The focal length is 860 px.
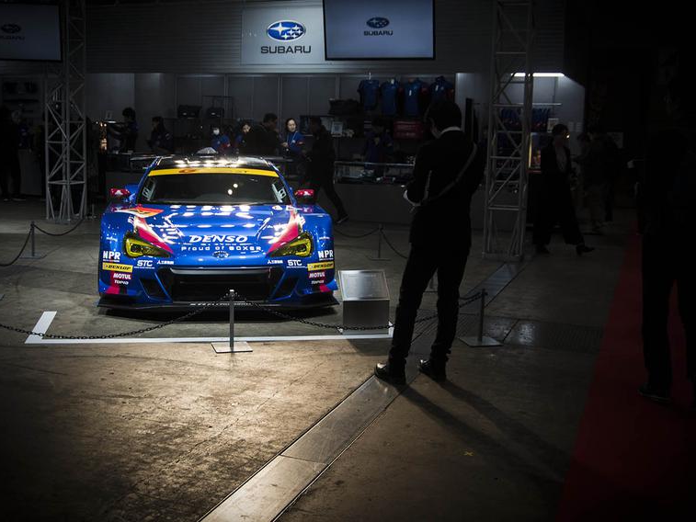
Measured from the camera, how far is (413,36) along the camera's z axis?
14952 millimetres

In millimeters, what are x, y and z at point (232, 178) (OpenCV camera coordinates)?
(-1166, -829, 8674)

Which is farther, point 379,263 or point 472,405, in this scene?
point 379,263

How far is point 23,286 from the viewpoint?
896 cm

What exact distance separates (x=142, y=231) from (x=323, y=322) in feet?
5.66

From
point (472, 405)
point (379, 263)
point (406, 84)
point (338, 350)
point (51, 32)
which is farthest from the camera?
point (406, 84)

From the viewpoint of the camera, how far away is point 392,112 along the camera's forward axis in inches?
703

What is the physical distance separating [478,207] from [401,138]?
3153 millimetres

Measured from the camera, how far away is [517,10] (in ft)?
52.6

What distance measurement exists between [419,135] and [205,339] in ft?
38.3

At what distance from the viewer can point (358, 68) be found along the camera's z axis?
17.9 meters

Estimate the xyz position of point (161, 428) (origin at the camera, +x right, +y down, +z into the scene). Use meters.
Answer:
(-1.02, 0.92, 4.73)

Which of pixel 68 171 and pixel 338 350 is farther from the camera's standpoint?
pixel 68 171

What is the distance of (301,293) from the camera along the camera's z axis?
7.31m

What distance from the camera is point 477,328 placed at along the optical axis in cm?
744

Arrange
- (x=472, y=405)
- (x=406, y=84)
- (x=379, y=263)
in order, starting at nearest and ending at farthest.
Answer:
(x=472, y=405) < (x=379, y=263) < (x=406, y=84)

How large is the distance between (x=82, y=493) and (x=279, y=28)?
15.7 m

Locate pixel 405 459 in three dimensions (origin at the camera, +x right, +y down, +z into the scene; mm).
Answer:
(296, 1012, 4373)

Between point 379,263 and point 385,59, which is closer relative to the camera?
point 379,263

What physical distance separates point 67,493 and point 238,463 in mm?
813

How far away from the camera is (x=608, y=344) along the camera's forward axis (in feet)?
23.1

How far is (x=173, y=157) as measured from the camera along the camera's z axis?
29.9 feet

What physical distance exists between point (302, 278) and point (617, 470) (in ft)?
11.8
